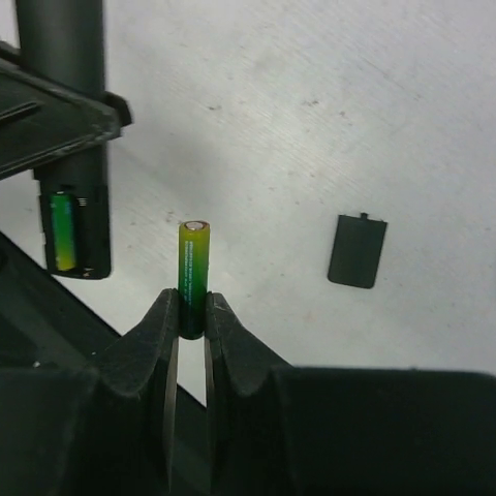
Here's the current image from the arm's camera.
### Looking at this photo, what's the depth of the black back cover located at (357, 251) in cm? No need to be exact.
33 cm.

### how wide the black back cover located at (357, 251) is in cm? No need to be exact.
4 cm.

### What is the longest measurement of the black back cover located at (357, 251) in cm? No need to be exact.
6 cm.

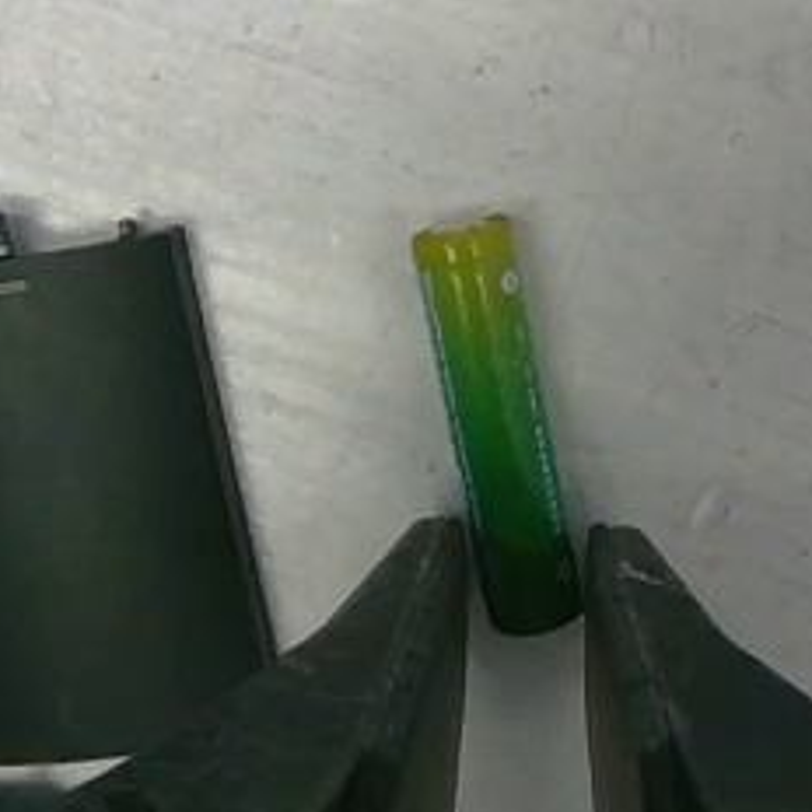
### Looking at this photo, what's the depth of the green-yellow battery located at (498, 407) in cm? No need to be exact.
14 cm.

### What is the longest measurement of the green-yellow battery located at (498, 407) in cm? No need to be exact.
4 cm.

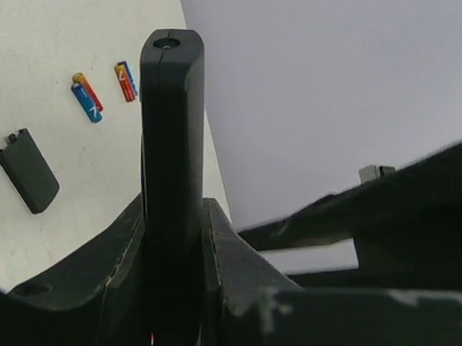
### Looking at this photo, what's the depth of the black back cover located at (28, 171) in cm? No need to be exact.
33 cm.

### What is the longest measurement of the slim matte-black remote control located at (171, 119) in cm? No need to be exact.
5 cm.

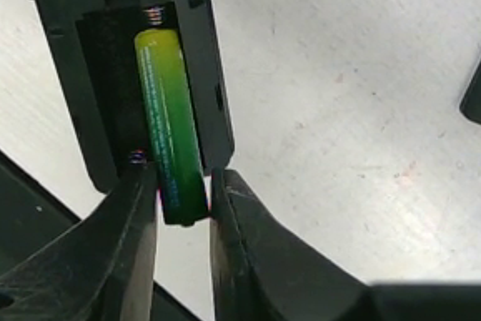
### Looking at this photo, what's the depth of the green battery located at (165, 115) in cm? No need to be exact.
14 cm.

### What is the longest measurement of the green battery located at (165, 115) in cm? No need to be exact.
4 cm.

